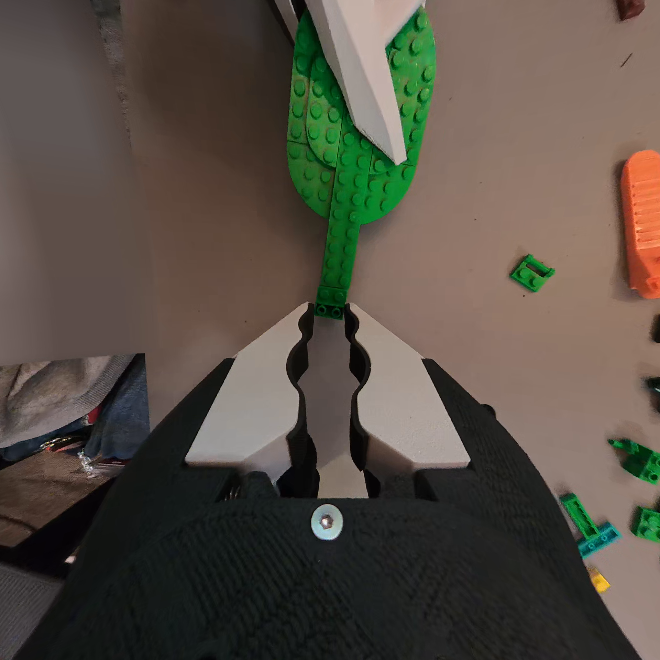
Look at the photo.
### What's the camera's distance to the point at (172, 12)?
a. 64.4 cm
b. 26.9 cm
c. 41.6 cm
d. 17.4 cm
d

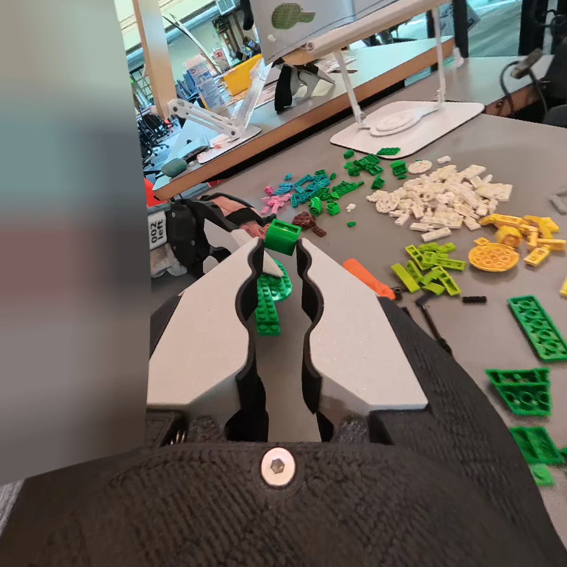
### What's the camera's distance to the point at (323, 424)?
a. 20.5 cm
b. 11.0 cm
a

